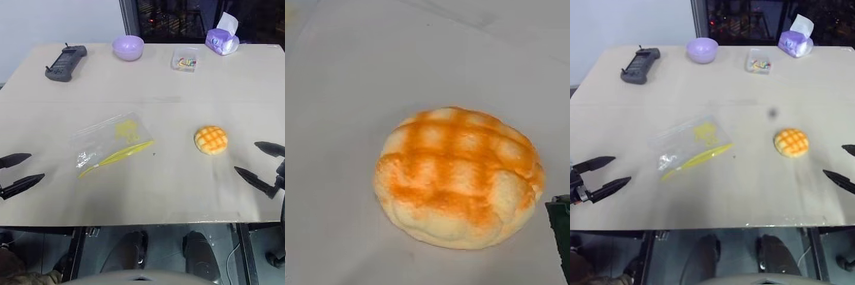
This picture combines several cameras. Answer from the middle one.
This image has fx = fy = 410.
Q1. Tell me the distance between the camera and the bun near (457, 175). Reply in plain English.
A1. Looking through the camera, the bun near (457, 175) is about 20.4 cm away.

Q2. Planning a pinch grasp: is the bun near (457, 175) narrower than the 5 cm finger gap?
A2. no

